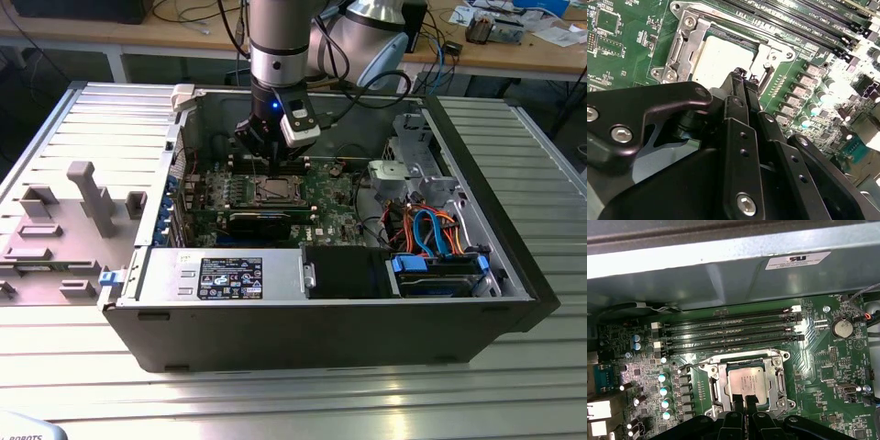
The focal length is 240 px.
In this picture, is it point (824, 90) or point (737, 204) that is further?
point (824, 90)

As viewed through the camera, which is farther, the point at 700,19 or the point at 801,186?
the point at 700,19

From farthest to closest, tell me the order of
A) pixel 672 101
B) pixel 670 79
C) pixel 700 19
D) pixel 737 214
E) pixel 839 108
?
pixel 839 108, pixel 670 79, pixel 700 19, pixel 672 101, pixel 737 214

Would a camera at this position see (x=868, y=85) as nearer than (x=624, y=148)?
No

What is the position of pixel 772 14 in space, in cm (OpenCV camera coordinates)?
(2.8, -6.9, 17.3)

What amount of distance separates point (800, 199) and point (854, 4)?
123 mm

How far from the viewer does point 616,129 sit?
70 millimetres

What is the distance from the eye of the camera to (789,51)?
189mm

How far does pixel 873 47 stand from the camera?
19.1cm

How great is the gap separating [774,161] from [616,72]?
15.8 cm

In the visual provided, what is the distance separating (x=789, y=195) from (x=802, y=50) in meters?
0.138

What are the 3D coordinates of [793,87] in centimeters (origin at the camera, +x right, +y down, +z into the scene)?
(5.0, -1.9, 20.3)

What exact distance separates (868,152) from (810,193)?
18.4 cm

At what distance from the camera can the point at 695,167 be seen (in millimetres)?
79

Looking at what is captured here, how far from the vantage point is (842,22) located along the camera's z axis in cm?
17.7

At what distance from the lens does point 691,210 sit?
0.212 ft

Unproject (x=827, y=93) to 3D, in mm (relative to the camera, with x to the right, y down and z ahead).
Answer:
(81, -15, 209)

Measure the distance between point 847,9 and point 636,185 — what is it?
17.7 centimetres

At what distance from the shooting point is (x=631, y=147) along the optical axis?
67 mm

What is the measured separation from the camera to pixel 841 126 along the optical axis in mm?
233

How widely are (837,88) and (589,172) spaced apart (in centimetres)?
19.8

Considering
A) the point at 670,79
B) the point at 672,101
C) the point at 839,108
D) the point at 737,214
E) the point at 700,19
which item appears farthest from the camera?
the point at 839,108

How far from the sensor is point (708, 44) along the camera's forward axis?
177mm
